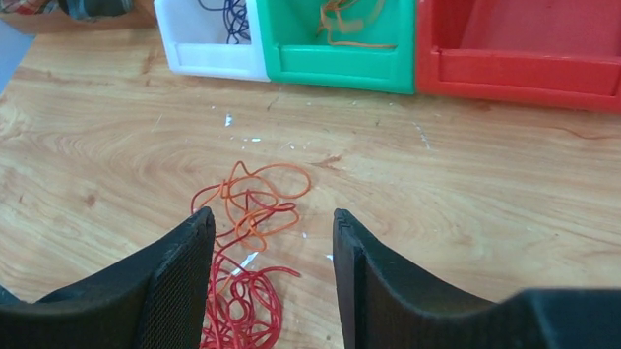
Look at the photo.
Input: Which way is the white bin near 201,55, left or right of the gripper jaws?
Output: Left, no doubt.
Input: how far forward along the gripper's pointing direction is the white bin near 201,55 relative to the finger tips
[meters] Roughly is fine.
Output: 0.24 meters more.
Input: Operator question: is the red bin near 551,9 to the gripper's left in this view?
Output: No
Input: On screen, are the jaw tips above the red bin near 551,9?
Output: No.
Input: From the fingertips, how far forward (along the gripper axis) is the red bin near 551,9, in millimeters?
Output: Something like 183 millimeters.
